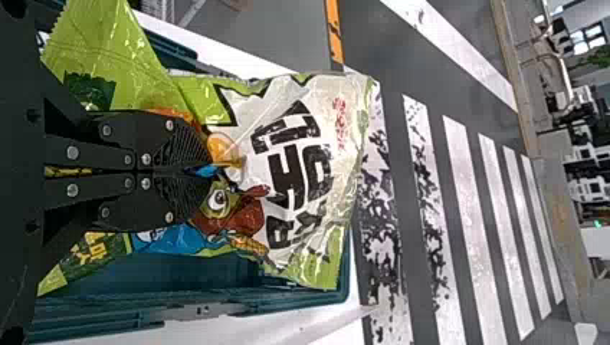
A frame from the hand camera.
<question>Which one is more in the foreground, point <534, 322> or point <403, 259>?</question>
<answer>point <403, 259></answer>
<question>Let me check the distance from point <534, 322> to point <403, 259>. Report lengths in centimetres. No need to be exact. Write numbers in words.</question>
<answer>two hundred seventy-eight centimetres</answer>
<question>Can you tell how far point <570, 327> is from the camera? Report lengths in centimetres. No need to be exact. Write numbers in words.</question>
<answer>four hundred sixty-two centimetres</answer>
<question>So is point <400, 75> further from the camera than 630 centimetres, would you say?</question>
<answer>no</answer>
